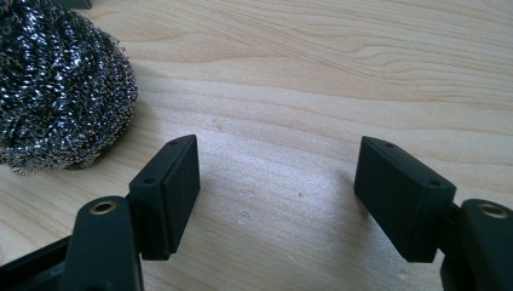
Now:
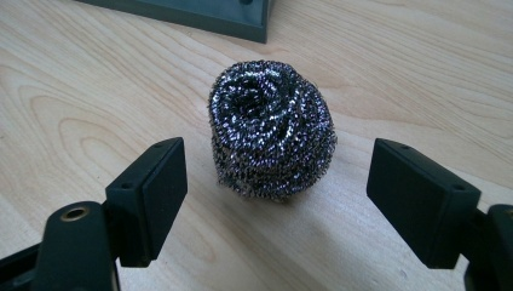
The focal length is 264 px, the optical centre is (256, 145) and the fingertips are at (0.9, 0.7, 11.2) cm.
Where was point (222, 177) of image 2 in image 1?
out of view
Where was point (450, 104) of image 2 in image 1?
[295, 31]
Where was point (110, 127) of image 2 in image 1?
out of view
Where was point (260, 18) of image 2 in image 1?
out of view
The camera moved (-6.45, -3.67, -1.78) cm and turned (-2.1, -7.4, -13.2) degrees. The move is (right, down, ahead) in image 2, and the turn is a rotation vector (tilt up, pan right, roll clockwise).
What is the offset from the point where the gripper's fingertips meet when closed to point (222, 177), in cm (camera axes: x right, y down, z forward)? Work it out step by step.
In image 1: out of view, so can't triangulate
Estimated depth ≈ 12.0 cm
Right of the camera = (x - centre x) * depth / focal length = (222 - 256) * 12.0 / 264 = -1.5 cm
Down from the camera = (y - centre y) * depth / focal length = (177 - 145) * 12.0 / 264 = 1.5 cm
From the fingertips = (right, down, depth) - fingertips = (-1.5, 1.5, 12.0) - (0.9, 0.7, 11.2) = (-2.4, 0.8, 0.8) cm
Between the fingers? maybe
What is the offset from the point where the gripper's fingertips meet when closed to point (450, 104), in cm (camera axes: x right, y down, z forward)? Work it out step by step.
In image 1: (295, 31)
Lens distortion: small
Corrected for the turn = (295, 31) rotated by (2.1, 7.4, 13.2) degrees = (359, 32)
Disparity in x = 359 - 450 = -91 px
Pixels from centre = 359 - 256 = 103 px
Depth = (focal length * move right - pixels from centre * move ahead) / disparity = (264 * (-6.45) - 103 * (-1.78)) / (-91) = (-1702.8 - (-183.34)) / (-91) = -1519.46 / (-91) = 16.7 cm
Right of the camera ≈ 12.5 cm
Down from the camera ≈ -2.6 cm
From the fingertips = (right, down, depth) - fingertips = (12.5, -2.6, 16.7) - (0.9, 0.7, 11.2) = (11.6, -3.3, 5.5) cm
Between the fingers? no
